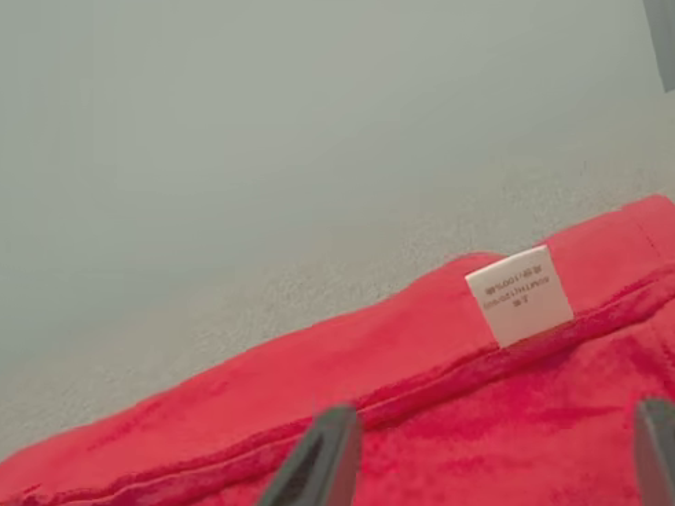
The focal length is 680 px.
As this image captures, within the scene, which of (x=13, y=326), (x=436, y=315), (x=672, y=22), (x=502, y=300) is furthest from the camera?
(x=13, y=326)

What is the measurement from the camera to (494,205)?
0.38 m

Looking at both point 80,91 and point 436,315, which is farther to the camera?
point 80,91

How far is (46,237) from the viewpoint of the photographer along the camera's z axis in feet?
2.89

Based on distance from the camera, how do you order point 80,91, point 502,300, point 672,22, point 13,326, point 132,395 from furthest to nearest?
point 13,326
point 80,91
point 672,22
point 132,395
point 502,300

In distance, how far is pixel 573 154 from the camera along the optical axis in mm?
386

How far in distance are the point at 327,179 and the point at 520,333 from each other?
0.60 meters

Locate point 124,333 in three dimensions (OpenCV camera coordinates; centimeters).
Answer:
(-14.1, 5.7, 49.7)

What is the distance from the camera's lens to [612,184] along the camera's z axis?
0.33 m

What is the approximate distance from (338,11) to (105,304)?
18.01 inches

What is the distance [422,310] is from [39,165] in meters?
0.68

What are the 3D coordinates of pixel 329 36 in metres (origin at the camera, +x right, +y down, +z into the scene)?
(-0.004, -0.209, 0.725)

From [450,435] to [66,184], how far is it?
0.72 m

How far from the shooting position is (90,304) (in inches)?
36.14

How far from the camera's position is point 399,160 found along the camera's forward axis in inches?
30.25

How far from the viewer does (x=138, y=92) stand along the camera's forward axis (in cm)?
78.3

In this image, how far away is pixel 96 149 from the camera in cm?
81.8

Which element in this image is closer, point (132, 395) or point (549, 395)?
point (549, 395)

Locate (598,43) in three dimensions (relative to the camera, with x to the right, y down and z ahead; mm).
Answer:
(259, -211, 681)

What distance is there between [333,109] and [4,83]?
1.082 feet

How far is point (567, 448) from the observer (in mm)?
177

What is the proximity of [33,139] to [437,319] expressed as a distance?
681mm

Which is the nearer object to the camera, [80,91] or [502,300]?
[502,300]
